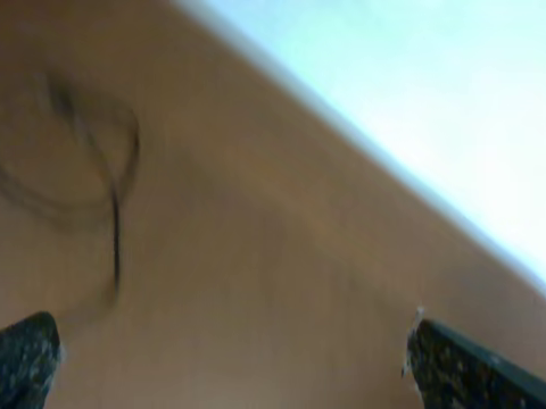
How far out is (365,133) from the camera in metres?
0.478

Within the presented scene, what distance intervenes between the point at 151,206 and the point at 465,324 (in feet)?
1.330

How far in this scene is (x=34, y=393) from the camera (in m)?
0.079

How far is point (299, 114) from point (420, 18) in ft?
0.510

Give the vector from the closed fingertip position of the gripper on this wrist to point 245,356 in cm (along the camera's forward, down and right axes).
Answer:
(25.0, 10.9, -1.8)

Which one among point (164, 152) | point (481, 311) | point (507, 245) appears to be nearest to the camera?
point (164, 152)

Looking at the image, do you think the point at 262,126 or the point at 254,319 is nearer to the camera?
the point at 254,319

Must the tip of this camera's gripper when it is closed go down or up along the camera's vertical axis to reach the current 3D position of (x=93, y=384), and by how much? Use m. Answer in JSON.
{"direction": "down", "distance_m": 0.112}

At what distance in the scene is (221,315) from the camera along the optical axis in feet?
1.129

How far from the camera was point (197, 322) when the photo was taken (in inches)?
13.11

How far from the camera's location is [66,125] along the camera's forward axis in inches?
12.69

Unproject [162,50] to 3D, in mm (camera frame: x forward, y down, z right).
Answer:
(383, -163, -118)

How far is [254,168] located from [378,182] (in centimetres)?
16.6

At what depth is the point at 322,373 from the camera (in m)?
0.376

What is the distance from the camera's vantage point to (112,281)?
309mm

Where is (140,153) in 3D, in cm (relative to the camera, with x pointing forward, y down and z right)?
(34.6, -4.9, -12.8)

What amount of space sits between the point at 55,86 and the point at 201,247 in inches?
7.97

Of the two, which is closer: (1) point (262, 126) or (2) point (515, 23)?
(2) point (515, 23)

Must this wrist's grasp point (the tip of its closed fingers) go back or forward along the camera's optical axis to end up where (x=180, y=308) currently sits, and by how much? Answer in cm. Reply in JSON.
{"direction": "forward", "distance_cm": 23.4}

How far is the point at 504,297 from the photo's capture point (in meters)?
0.518

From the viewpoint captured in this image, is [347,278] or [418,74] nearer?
[418,74]

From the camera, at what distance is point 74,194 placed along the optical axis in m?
0.312

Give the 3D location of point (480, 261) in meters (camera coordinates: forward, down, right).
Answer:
(0.513, 0.077, 0.276)

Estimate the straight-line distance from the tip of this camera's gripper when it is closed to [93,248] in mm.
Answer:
260

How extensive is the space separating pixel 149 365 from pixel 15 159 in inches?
8.29

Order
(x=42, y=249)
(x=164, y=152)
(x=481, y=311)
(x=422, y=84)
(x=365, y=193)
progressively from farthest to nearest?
(x=481, y=311), (x=365, y=193), (x=422, y=84), (x=164, y=152), (x=42, y=249)

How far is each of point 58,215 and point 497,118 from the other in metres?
0.424
